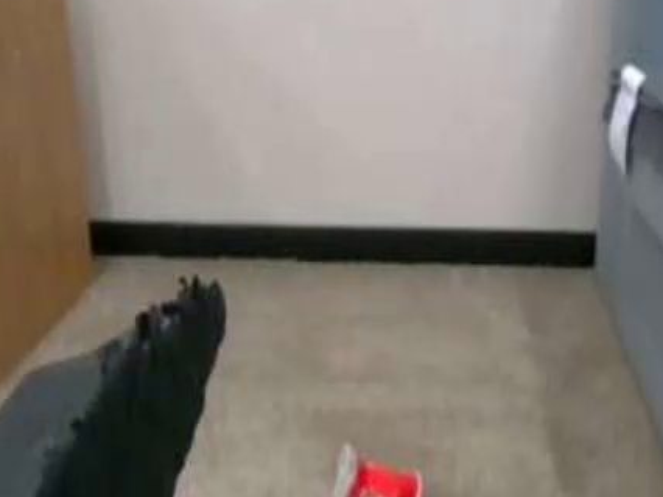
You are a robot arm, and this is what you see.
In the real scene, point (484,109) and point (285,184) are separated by 1.1 feet, point to point.
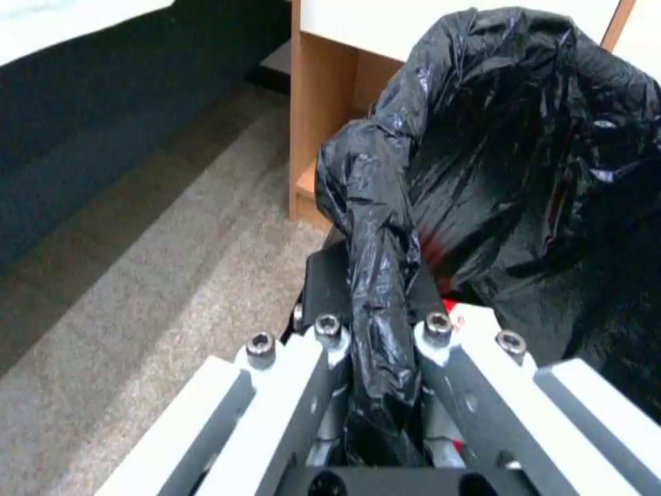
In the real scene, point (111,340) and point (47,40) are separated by 1.2 feet, point to point.
